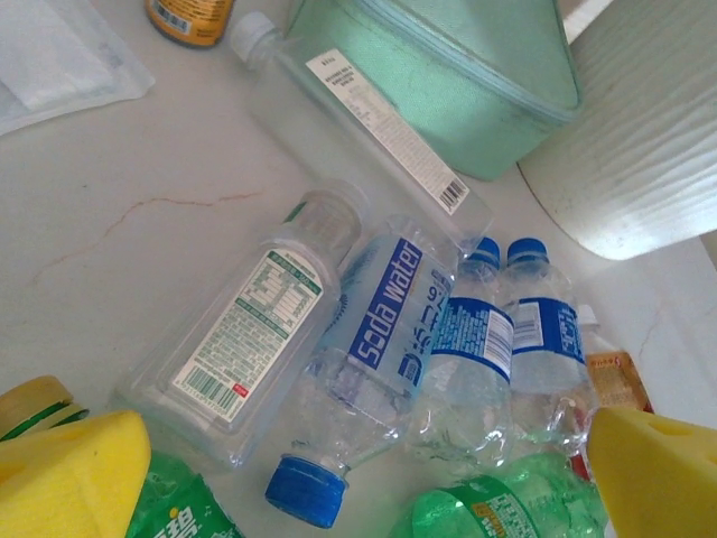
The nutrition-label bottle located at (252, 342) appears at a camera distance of 17 cm.
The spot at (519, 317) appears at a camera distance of 28 cm.
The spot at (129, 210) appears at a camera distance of 23 cm.
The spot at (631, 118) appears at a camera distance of 34 cm.
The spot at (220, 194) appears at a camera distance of 26 cm.
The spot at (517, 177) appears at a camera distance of 43 cm.
